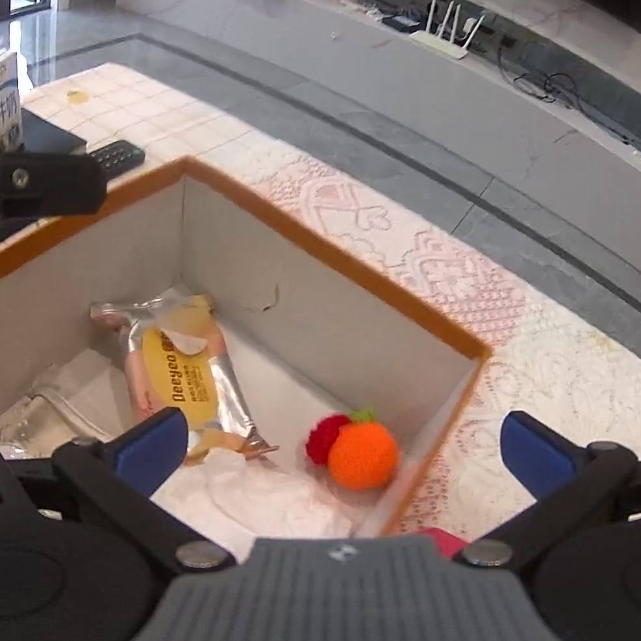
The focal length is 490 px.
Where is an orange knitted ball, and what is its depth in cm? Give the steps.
Pixel: (365, 454)
Opposite edges: (328, 455), (398, 455)
Apparent size = 398 − 328 = 70 px
Actual size ≈ 3.9 cm
Distance = focal length × actual size / apparent size = 490 × 3.9 / 70 = 27.3 cm
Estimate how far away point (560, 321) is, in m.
0.454
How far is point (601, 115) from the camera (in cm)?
145.7
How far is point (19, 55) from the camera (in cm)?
138.7
